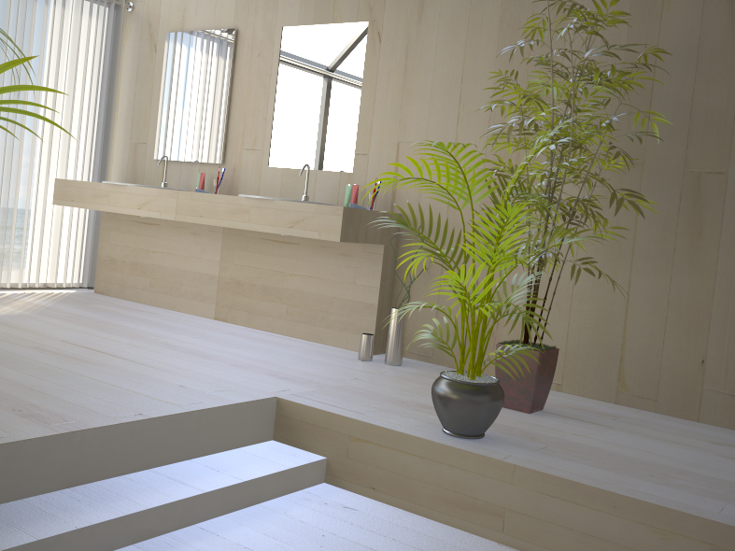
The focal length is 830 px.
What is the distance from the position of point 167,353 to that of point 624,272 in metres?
2.16

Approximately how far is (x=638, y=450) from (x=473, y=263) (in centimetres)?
98

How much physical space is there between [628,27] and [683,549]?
242cm

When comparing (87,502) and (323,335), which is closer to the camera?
(87,502)

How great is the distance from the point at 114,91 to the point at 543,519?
4.48 meters

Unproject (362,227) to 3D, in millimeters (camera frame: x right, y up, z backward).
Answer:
(-24, 248, -4243)

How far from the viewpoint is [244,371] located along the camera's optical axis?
3670mm

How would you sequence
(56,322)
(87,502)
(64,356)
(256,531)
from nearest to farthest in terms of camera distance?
(87,502) < (256,531) < (64,356) < (56,322)

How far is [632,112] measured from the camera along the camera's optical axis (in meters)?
3.80

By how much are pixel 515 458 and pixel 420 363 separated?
1649 millimetres

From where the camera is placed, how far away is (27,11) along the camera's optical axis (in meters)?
5.25

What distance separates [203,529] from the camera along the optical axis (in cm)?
255

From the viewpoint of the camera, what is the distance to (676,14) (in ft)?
12.1

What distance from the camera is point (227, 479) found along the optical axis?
274 centimetres

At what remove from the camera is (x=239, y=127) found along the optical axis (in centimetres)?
522

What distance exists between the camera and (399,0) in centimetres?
454

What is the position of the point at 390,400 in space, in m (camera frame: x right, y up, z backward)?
(0.10, -0.51, -3.41)

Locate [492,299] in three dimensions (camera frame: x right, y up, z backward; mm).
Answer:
(458, -86, -3034)

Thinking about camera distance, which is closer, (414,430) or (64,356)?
(414,430)

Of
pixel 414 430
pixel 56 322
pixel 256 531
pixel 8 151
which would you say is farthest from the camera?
pixel 8 151

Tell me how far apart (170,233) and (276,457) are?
107 inches

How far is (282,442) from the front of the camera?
322 centimetres

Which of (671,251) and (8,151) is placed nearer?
(671,251)
